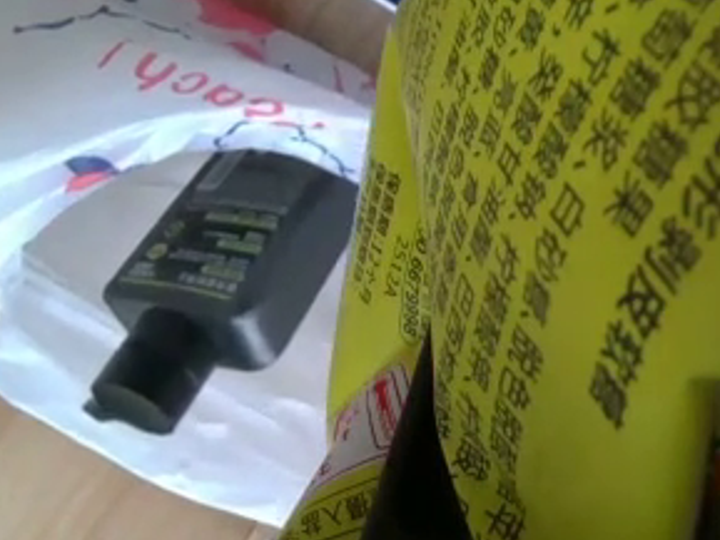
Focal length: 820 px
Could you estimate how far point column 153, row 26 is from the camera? about 29.1 centimeters
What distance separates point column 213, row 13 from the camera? about 30.2 centimeters
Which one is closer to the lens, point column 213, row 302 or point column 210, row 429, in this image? point column 213, row 302
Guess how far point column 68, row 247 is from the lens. about 40.8 centimeters
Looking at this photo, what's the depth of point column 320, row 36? about 30.7 centimeters
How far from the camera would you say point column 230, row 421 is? about 41.3 centimeters
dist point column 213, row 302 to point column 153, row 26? about 9.5 centimeters
